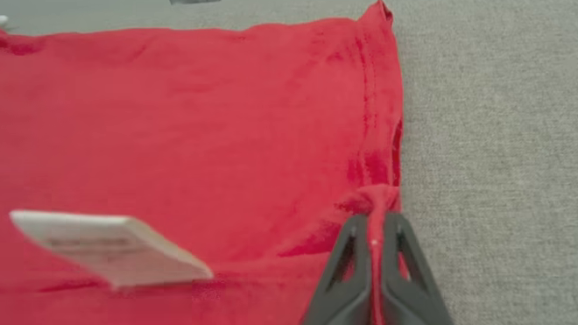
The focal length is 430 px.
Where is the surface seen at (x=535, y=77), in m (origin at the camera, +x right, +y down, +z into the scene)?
(0.115, -0.040, 0.189)

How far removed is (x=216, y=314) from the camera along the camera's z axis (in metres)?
0.122

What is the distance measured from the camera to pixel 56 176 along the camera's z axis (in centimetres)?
18.2

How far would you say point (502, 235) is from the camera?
0.132m

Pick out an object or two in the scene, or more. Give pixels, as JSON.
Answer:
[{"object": "white care label", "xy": [106, 248]}]

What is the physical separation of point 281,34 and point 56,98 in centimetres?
11.1

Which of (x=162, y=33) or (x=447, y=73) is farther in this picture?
(x=162, y=33)

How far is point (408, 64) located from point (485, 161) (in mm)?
75

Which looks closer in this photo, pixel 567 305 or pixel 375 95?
pixel 567 305

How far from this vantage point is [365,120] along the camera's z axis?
175 millimetres

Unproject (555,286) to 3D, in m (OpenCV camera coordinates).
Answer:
(0.080, 0.037, 0.117)

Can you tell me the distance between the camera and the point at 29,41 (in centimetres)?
25.9

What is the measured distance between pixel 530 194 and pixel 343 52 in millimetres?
114

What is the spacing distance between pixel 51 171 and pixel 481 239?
164 millimetres

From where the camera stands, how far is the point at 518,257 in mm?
126

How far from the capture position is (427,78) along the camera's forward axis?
0.659 feet

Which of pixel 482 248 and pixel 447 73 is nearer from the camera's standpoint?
pixel 482 248

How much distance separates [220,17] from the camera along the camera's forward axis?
0.288 metres
